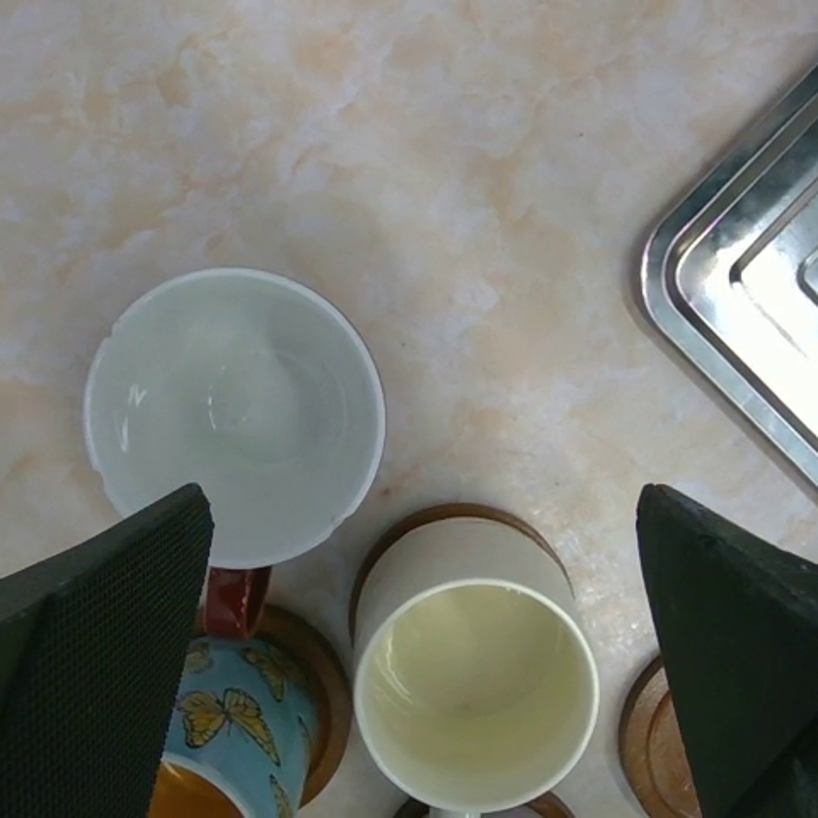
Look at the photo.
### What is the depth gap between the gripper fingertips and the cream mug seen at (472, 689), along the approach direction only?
0.045 m

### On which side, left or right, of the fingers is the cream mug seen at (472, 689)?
right

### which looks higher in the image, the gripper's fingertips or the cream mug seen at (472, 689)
the gripper's fingertips

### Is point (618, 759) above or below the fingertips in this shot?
below

